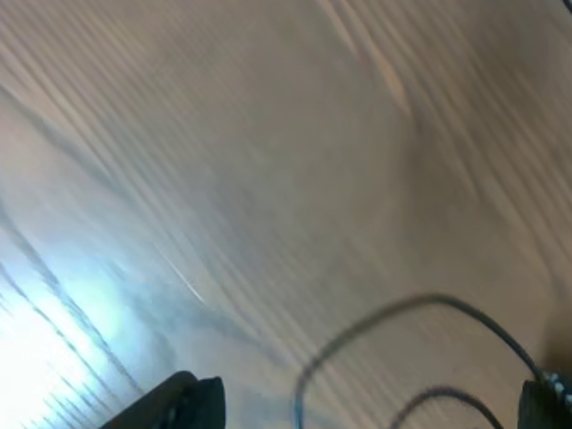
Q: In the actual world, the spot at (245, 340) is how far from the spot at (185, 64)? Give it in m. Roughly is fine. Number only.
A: 0.19
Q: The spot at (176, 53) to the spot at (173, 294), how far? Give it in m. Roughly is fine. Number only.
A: 0.16
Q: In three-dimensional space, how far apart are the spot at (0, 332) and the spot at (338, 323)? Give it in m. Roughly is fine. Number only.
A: 0.21
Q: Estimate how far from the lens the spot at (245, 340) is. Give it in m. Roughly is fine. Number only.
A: 0.38
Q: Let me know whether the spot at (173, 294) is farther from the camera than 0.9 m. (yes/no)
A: No
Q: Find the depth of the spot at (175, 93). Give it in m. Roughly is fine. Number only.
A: 0.38
